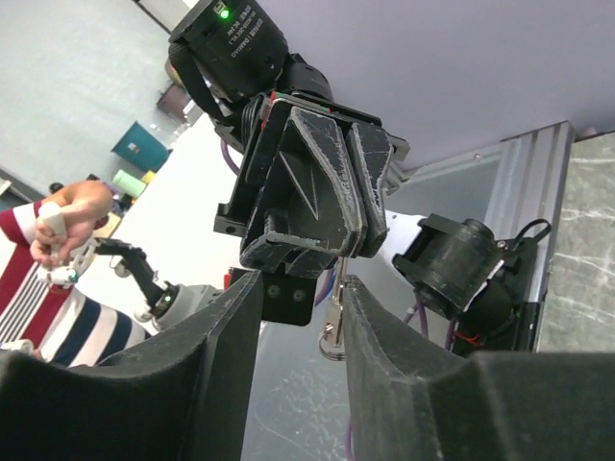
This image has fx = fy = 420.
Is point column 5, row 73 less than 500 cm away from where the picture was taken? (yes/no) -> Yes
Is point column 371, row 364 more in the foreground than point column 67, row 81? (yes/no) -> Yes
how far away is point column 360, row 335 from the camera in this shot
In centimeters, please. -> 9
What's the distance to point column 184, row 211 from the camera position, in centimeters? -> 246
